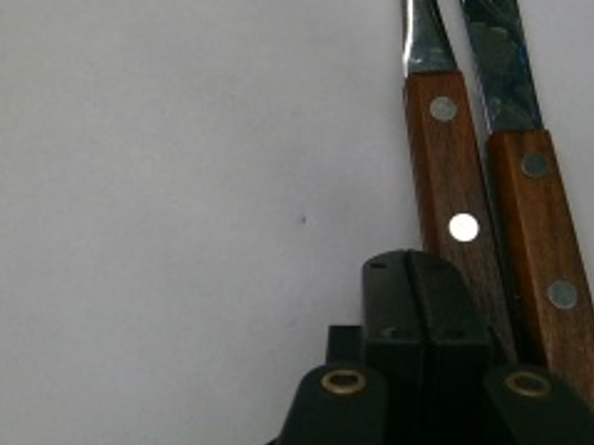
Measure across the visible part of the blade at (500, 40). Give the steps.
True span ~ 1.1 cm
Edges: (473, 47), (522, 36)
Apparent span = sqrt((522 - 473)**2 + (47 - 36)**2) = 50 px
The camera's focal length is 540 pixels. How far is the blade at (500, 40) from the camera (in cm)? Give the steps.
Distance from the camera = focal length * true span / apparent span = 540 * 1.1 / 50 = 11.9 cm
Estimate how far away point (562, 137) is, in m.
0.121
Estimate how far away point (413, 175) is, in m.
0.117
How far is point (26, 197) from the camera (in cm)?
11.5
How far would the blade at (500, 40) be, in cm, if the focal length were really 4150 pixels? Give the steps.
Distance from the camera = focal length * true span / apparent span = 4150 * 1.1 / 50 = 91.3 cm
